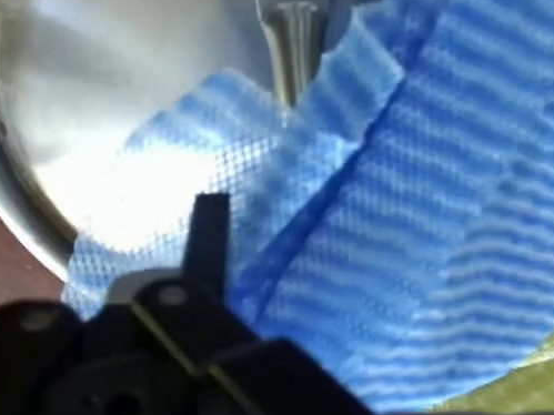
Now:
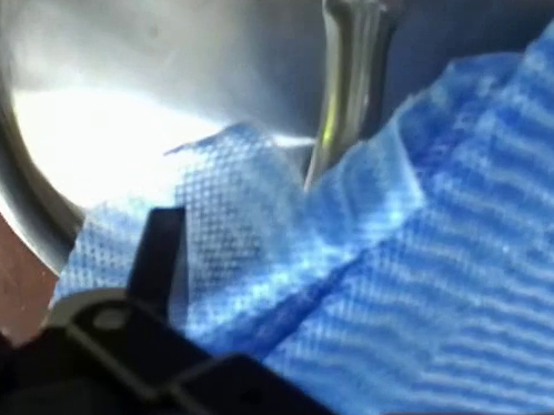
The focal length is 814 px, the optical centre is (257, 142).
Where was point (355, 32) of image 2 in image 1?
[292, 36]
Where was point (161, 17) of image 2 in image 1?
[131, 67]
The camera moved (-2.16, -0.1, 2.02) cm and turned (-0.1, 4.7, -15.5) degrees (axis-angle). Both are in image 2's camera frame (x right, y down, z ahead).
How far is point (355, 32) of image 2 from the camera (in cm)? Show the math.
Same point in image 1: (292, 36)
Lens distortion: small
With the camera's turn undone = (292, 36) rotated by (0.1, -4.7, 15.5) degrees = (253, 39)
Parallax in x = 253 − 355 = -102 px
Pixels from centre = 253 − 257 = -4 px
Depth = (focal length × move right − pixels from centre × move ahead) / parallax = (814 × (-2.16) − (-4) × 2.02) / (-102) = (-1758.24 − (-8.08)) / (-102) = -1750.16 / (-102) = 17.2 cm
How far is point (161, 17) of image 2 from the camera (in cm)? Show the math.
Same point in image 1: (131, 67)
Lens distortion: small
With the camera's turn undone = (131, 67) rotated by (0.1, -4.7, 15.5) degrees = (88, 24)
Parallax in x = 88 − 161 = -73 px
Pixels from centre = 88 − 257 = -169 px
Depth = (focal length × move right − pixels from centre × move ahead) / parallax = (814 × (-2.16) − (-169) × 2.02) / (-73) = (-1758.24 − (-341.38)) / (-73) = -1416.86 / (-73) = 19.4 cm
